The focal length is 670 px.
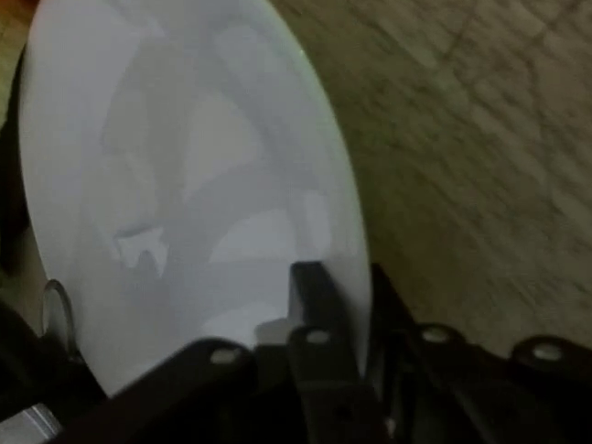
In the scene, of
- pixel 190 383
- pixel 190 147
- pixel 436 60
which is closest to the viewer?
pixel 190 383

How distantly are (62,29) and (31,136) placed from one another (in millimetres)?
50

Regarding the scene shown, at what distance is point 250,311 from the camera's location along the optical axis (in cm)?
22.0

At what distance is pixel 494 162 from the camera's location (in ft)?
0.509

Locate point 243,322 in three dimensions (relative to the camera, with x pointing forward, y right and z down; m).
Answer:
(0.223, -0.018, 0.034)

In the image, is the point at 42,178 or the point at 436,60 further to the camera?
the point at 42,178

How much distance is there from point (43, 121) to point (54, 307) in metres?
0.076

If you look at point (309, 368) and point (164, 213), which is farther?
point (164, 213)

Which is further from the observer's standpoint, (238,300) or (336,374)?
(238,300)

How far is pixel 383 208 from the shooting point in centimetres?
17.5

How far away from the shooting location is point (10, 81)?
236mm

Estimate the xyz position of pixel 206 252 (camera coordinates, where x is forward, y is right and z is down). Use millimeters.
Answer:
(227, -31, 10)

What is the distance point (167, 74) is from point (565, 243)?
0.410ft

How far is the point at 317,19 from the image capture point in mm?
172

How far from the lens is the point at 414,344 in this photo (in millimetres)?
128

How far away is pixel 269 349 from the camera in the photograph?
13.3 cm

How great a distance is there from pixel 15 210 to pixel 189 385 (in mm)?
204

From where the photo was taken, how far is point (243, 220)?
21.2 cm

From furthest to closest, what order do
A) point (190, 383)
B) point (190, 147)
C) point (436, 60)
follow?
1. point (190, 147)
2. point (436, 60)
3. point (190, 383)

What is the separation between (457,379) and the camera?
111 millimetres

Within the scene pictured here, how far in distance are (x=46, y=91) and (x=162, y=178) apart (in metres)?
0.056

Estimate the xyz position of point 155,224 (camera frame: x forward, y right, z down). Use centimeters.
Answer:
(23.9, -5.1, 0.1)

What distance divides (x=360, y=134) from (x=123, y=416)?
0.099m
